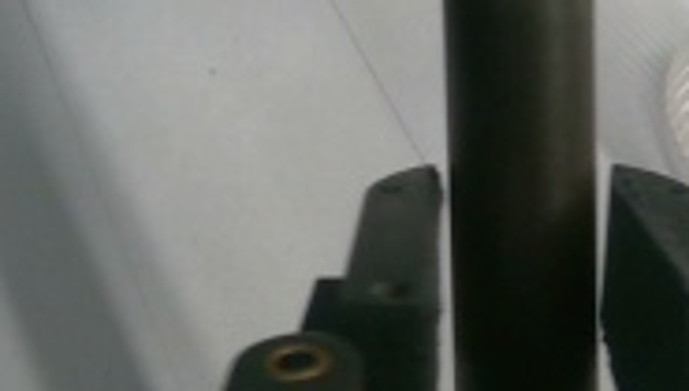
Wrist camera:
Of the two, the point at <538, 236> and the point at <679, 50>, the one nearest the camera is the point at <538, 236>.
Looking through the camera, the point at <273, 117> is about 240 millimeters away.
Seen from the camera, of the point at <310, 31> and the handle near <508, 31> the further one is the point at <310, 31>.
Of the point at <31, 76> and the point at <679, 214>, nearest the camera position is the point at <679, 214>.
Measured in 3D, the distance from the handle near <508, 31> to the point at <31, 76> is 169 millimeters.
From where the picture was taken, the point at <344, 217> is about 228 millimeters away.
